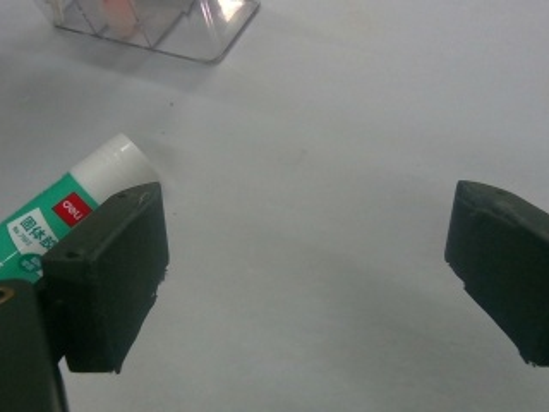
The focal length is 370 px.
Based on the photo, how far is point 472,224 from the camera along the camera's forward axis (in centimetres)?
8.7

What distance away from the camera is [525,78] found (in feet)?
0.57

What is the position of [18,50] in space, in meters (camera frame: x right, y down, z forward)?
(-0.159, -0.096, 0.232)

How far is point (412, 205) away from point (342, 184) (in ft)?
0.10

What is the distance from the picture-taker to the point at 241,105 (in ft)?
0.61

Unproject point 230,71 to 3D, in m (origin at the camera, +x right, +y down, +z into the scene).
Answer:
(-0.023, -0.072, 0.200)

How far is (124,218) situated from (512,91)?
0.584 feet

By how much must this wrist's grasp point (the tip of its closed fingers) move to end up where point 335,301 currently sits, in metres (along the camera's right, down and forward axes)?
(0.011, 0.028, 0.021)

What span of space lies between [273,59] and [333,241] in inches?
4.36

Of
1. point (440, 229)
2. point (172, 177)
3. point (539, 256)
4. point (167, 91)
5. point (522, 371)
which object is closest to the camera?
point (539, 256)

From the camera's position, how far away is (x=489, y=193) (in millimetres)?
87

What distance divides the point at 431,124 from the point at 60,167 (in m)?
0.17

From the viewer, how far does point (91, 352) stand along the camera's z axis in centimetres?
6.9

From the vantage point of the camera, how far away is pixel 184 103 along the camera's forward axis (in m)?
0.19

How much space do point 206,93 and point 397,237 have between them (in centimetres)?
12.0

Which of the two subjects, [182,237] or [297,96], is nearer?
[182,237]

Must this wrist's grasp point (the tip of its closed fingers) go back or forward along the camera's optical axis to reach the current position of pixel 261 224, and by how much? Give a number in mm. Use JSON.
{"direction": "forward", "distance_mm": 41}

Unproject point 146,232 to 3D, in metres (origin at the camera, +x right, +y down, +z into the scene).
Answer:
(-0.029, 0.006, 0.087)

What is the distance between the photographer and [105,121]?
0.19 metres

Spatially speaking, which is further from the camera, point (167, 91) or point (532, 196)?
point (167, 91)

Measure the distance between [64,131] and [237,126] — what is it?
9.1 centimetres

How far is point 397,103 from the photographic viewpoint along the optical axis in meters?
0.17

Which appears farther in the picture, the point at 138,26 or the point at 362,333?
the point at 138,26

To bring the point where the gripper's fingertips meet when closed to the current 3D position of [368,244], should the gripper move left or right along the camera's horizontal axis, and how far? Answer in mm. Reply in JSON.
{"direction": "right", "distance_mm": 25}

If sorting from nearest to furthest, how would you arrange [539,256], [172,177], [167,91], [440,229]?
[539,256] < [440,229] < [172,177] < [167,91]

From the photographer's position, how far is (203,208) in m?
0.16

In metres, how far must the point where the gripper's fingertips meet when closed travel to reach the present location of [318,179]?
0.05
